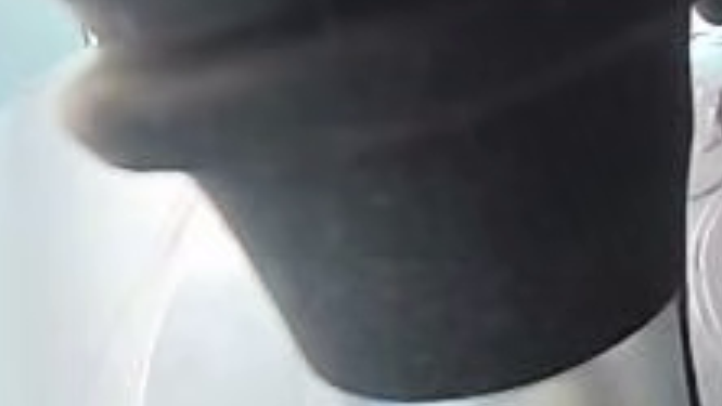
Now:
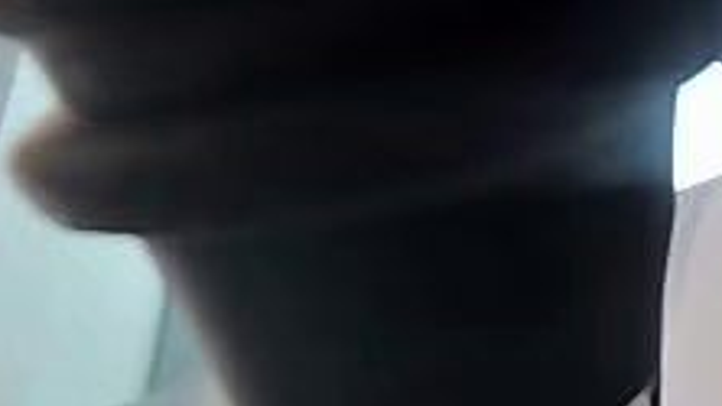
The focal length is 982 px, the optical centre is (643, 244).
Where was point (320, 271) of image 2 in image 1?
on the gripper
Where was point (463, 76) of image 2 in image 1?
on the gripper
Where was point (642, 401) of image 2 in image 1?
on the gripper
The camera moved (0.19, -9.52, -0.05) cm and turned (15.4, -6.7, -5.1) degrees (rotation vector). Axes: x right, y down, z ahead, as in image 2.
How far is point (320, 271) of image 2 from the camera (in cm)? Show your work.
Match in image 1: it moves with the camera, so can't triangulate
Depth ≈ 5.7 cm
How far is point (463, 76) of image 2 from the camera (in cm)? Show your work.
Match in image 1: it moves with the camera, so can't triangulate
Depth ≈ 5.3 cm
